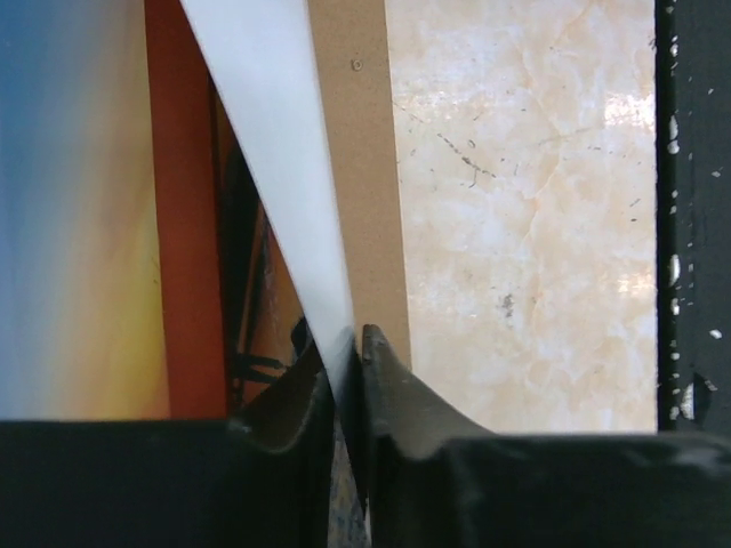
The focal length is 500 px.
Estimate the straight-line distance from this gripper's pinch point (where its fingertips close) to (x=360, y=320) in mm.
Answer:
61

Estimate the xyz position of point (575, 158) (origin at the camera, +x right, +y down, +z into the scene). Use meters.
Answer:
(0.097, -0.054, 0.230)

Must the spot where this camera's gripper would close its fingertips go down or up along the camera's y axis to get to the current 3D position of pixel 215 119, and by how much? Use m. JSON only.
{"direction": "up", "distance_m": 0.075}

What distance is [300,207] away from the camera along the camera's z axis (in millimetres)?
114

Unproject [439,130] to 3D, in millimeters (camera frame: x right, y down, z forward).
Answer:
(32, -63, 217)

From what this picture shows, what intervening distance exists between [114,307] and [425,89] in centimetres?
15.7

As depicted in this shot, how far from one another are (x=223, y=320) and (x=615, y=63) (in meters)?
0.212

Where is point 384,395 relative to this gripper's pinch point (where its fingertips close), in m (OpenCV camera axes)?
(0.008, 0.003, -0.058)

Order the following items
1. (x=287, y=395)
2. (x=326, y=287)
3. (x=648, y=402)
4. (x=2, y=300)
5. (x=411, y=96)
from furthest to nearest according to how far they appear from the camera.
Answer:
(x=648, y=402) → (x=411, y=96) → (x=2, y=300) → (x=326, y=287) → (x=287, y=395)

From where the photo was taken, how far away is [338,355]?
0.379 ft

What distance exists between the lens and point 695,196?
24.1 cm

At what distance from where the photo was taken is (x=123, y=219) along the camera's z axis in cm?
18.8

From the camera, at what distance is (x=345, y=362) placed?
11.8cm

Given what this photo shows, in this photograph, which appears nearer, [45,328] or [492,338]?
[45,328]

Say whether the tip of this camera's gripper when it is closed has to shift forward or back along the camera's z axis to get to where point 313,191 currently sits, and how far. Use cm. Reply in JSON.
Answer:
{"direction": "back", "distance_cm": 3.4}

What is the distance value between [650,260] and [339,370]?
19.3cm

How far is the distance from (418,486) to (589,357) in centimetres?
22.2

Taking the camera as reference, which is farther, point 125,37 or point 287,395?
point 125,37

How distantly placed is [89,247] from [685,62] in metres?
0.280

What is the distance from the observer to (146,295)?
0.624ft

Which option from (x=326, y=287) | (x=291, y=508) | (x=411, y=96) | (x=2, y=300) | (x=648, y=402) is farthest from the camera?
(x=648, y=402)

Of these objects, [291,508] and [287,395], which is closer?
[291,508]

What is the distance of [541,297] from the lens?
0.751 feet

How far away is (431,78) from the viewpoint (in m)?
0.216

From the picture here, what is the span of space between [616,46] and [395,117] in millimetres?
113

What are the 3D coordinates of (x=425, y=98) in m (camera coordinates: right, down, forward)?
(0.026, -0.076, 0.215)

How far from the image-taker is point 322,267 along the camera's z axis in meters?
0.118
